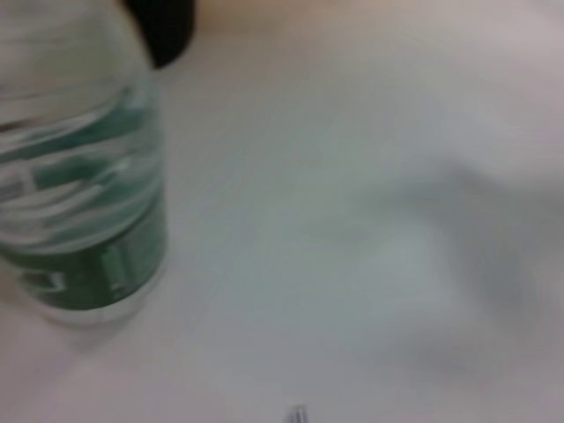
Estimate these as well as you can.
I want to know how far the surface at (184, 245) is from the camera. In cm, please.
Roughly 24.7 centimetres.
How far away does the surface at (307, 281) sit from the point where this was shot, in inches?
Roughly 9.7 inches.
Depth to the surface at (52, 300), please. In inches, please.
Roughly 7.6 inches.
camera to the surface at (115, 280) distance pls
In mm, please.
Roughly 187 millimetres.
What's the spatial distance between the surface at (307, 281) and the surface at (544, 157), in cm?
Roughly 15.8 centimetres.
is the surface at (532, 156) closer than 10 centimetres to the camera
No.
